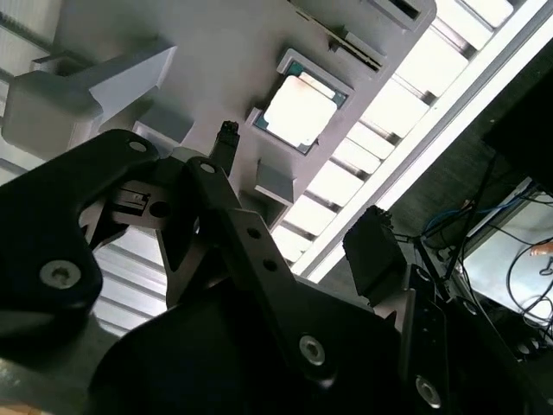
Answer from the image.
From the look of it, the point at [474, 126] is 1140 mm from the camera.
From the look of it, the point at [206, 124] is 271 mm from the camera.
Relative to the point at [111, 270], the point at [449, 197] is further back by 929 mm.
The point at [516, 340] and the point at [386, 287] differ in depth, and the closer of them is the point at [386, 287].
The point at [395, 212] lies at roughly 1345 mm from the camera.
The point at [206, 124] and the point at [395, 212] sit about 1199 mm from each other.
